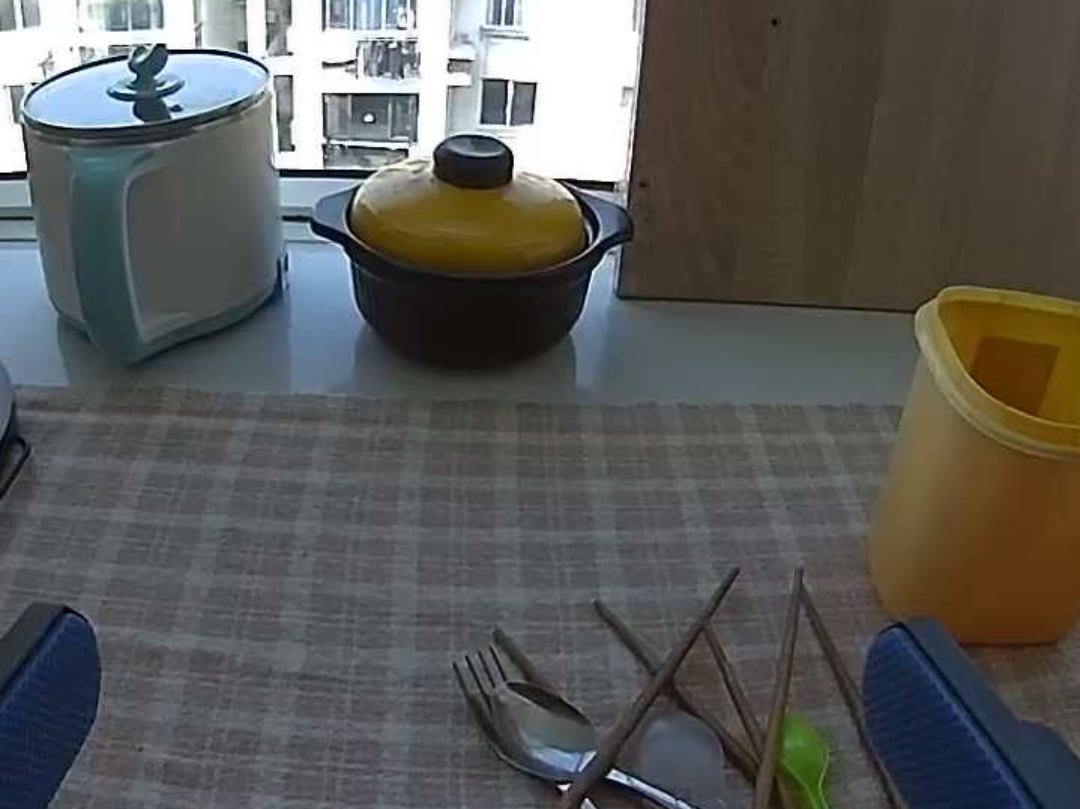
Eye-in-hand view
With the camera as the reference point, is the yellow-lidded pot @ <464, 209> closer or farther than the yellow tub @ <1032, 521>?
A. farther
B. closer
A.
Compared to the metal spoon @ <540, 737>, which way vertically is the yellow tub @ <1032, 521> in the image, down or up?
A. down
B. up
B.
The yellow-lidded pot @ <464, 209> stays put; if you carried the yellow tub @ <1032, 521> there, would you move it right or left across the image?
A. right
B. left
B.
